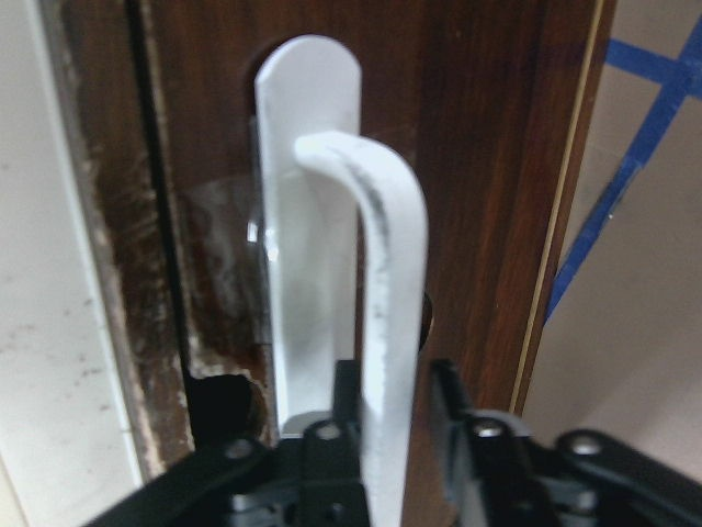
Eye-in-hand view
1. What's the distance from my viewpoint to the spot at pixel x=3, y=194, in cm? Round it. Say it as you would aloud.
nine centimetres
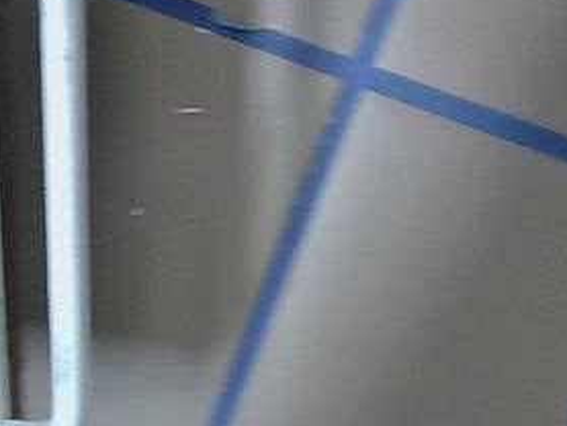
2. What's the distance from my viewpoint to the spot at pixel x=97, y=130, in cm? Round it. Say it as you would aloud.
forty-one centimetres
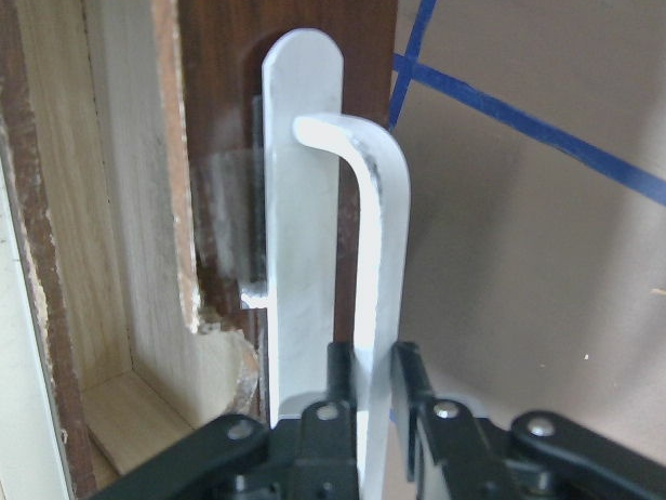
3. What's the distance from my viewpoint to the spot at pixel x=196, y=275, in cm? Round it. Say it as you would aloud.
thirteen centimetres
